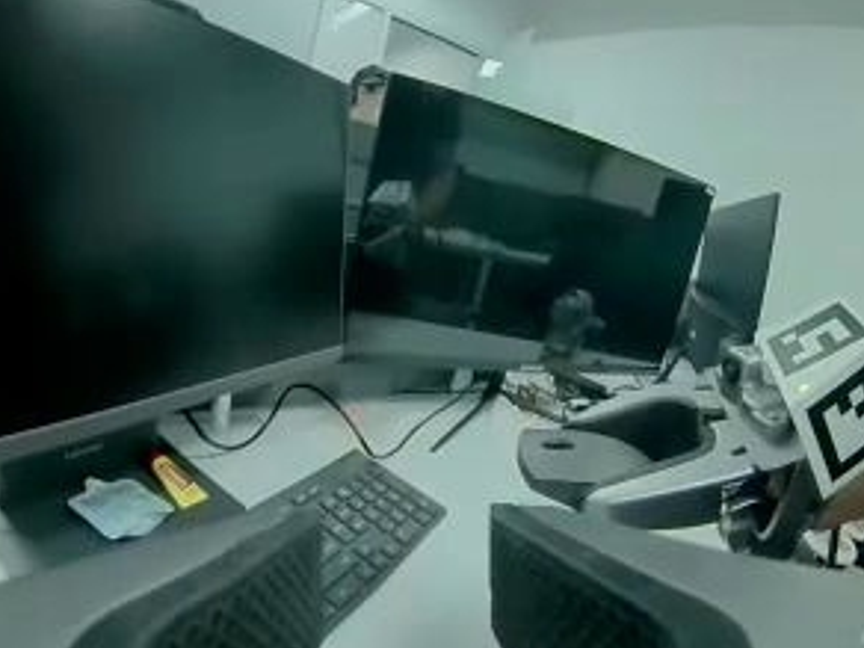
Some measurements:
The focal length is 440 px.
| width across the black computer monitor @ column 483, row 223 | 358 millimetres |
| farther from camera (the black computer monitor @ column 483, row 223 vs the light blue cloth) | the black computer monitor |
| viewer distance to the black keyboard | 411 millimetres |
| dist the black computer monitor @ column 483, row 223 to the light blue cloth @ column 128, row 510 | 512 millimetres |
